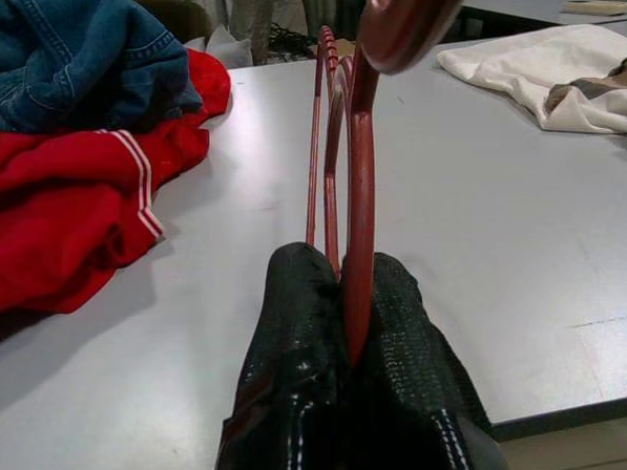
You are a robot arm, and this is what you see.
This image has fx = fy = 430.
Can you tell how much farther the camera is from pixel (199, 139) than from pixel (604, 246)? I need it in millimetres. 142 mm
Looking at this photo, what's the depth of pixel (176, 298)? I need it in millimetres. 259 mm
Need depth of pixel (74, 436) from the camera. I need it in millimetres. 189 mm
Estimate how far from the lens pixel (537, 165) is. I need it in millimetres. 373 mm
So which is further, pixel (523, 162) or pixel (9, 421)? Pixel (523, 162)
